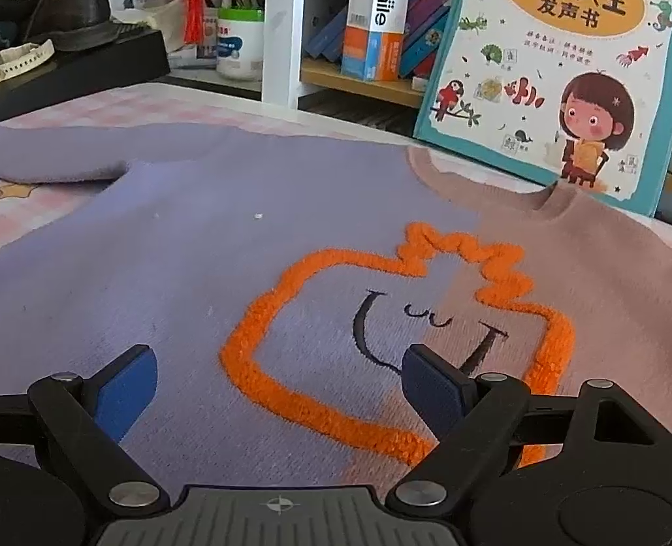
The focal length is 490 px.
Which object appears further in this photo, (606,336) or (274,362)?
(606,336)

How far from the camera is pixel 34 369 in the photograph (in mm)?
155

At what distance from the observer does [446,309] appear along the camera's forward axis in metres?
0.23

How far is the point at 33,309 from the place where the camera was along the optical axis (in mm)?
179

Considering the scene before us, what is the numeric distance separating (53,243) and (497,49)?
0.41 metres

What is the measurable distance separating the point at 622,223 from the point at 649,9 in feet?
0.72

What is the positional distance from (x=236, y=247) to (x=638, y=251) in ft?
0.88

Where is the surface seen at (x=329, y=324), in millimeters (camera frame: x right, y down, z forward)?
(-3, 22, 210)

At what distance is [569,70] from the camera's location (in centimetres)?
38.4

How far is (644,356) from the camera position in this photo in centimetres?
21.1

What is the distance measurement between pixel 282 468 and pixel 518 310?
14.5 cm

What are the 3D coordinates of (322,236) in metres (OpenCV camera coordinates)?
(-0.007, -0.021, 0.278)

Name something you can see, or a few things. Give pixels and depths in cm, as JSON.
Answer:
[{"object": "sweater", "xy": [176, 258], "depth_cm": 23.7}]

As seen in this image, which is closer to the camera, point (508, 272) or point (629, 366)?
point (629, 366)

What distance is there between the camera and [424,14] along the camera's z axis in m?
0.49

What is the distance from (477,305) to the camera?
0.771 feet

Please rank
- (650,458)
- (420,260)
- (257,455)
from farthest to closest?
(420,260), (257,455), (650,458)

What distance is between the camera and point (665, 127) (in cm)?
35.1
